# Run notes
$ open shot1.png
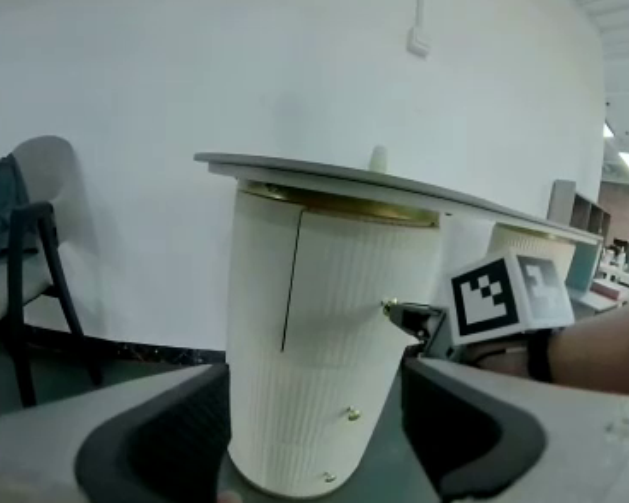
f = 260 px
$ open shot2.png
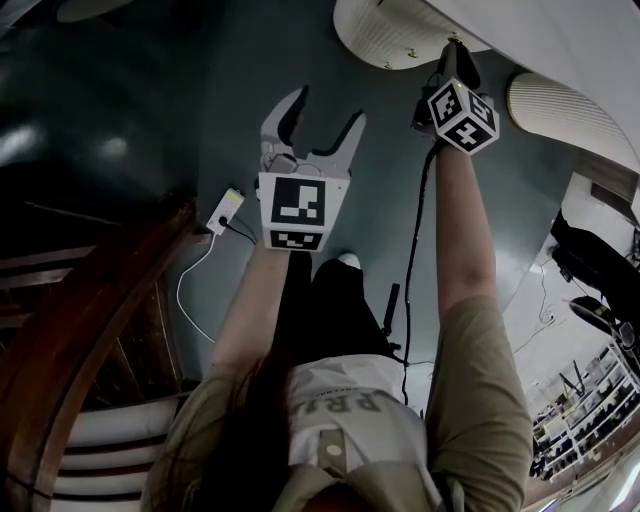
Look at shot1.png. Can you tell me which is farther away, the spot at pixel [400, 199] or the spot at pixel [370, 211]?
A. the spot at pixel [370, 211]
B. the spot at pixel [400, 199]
A
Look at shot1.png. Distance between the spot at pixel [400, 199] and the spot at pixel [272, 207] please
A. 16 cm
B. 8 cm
A
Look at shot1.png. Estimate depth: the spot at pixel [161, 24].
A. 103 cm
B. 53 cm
B
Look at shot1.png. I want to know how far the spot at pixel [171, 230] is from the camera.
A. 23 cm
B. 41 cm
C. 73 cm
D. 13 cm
C
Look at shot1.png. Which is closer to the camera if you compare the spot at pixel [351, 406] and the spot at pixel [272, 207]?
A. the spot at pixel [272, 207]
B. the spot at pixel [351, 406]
A
